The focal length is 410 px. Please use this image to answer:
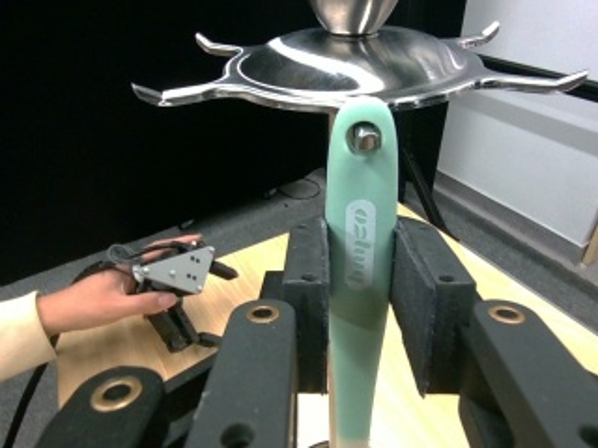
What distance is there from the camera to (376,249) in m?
0.102

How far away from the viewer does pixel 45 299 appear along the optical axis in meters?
0.461

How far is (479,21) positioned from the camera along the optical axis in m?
1.470

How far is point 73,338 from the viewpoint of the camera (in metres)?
0.558

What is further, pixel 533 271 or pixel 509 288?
pixel 533 271

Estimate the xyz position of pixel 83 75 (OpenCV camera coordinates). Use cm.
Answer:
(-59.7, -41.3, 116.1)

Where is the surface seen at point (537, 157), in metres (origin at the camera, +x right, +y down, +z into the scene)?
(0.890, -0.248, 1.457)

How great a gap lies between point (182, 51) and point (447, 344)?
137.9 cm

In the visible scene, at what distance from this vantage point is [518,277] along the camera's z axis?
4.696ft

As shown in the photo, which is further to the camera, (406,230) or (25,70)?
(25,70)

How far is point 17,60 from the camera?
106.1 centimetres

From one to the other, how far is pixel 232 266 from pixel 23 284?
1.169 metres

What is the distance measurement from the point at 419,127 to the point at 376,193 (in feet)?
5.063

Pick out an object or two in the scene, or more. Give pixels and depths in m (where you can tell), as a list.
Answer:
- hook [363, 139]
- spatula [359, 280]: 0.108 m

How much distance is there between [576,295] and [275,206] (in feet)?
4.178

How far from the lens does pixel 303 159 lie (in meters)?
1.868

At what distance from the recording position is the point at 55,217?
4.343 ft

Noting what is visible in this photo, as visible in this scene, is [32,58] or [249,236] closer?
[32,58]
